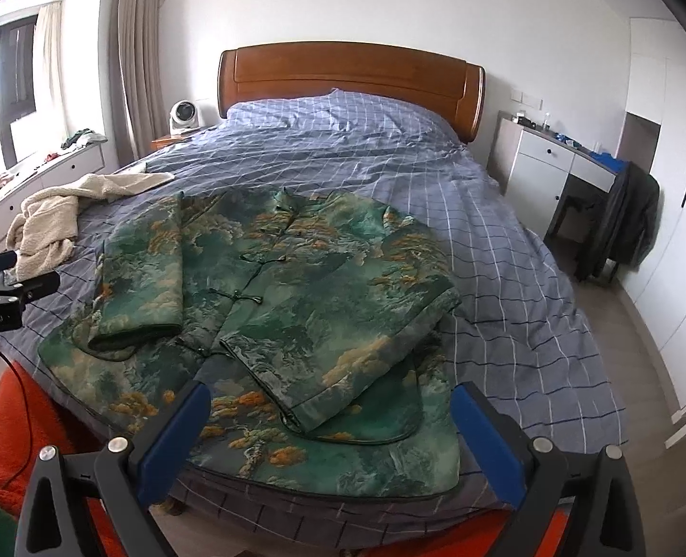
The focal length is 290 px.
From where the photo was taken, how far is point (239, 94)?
1.667 metres

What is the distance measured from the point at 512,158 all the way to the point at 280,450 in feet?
6.134

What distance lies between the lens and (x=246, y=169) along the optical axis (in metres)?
0.861

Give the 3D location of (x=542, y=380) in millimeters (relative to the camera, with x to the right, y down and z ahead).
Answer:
(275, 134, 317)

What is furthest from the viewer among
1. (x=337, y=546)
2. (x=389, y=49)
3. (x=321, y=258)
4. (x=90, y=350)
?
(x=389, y=49)

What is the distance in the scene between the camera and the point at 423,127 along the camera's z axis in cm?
141.5

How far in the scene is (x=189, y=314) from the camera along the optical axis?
0.347 metres

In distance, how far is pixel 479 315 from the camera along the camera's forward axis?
0.419 meters

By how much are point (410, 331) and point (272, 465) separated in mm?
200

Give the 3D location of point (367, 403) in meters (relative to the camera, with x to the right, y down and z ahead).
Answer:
(0.024, 0.120, 0.266)

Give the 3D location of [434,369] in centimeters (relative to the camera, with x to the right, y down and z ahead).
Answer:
(10.2, 10.0, 30.5)

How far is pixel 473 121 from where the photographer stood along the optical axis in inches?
63.03

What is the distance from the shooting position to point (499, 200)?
88.6 centimetres

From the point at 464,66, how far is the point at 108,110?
254.3 centimetres

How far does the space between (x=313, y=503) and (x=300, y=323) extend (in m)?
0.192

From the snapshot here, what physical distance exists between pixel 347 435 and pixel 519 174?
1.807 metres

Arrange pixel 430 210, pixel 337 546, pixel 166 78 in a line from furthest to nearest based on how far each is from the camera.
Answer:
pixel 166 78 → pixel 430 210 → pixel 337 546

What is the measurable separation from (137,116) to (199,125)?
540 mm

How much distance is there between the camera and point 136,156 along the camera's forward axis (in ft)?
5.757

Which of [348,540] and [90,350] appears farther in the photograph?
[90,350]

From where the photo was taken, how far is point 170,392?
25.7 cm

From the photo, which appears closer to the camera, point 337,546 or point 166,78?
point 337,546

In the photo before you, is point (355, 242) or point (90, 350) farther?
point (355, 242)
